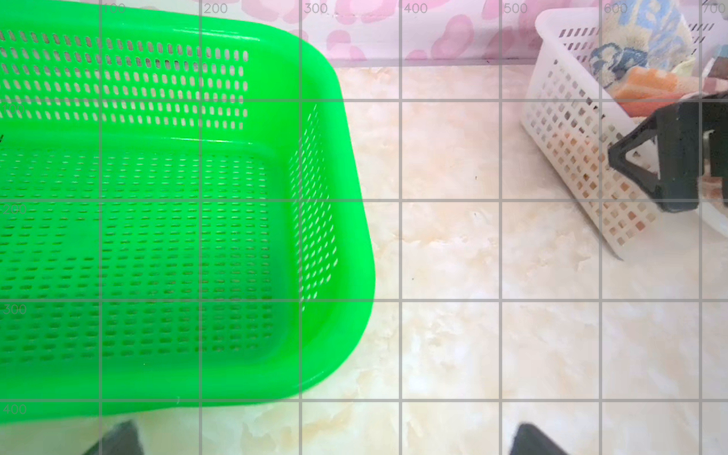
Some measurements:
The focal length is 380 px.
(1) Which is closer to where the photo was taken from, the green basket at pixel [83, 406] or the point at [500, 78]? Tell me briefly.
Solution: The green basket at pixel [83, 406] is in front.
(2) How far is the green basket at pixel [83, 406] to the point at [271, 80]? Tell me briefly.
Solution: Roughly 247mm in a straight line.
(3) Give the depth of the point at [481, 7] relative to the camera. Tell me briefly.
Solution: About 504mm.
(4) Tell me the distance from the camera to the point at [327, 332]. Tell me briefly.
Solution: That's 192mm.
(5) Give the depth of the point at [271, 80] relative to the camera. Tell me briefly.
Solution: About 309mm from the camera.
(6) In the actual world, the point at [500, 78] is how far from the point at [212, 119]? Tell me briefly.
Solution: Best guess: 375mm.
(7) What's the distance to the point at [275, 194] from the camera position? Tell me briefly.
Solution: It's roughly 330mm from the lens.
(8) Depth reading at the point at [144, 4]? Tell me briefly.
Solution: The depth is 364mm.
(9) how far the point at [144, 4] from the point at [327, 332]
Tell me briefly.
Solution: That's roughly 372mm.
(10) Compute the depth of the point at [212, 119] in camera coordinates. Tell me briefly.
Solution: It's about 327mm away.
